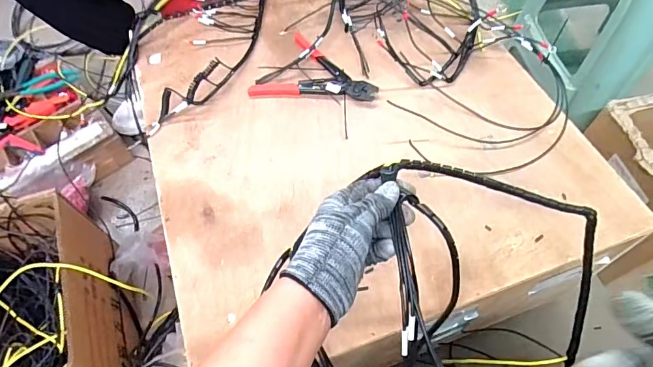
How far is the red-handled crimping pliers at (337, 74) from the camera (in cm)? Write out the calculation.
Opposite edges: (249, 87), (378, 91)
Real size across the view ≈ 21.4 cm
Size in the image = √((378 − 249)² + (91 − 87)²) = 129 px
Focal length ≈ 430 px
Distance from the camera = focal length × real size / size in the image = 430 × 21.4 / 129 = 71.3 cm
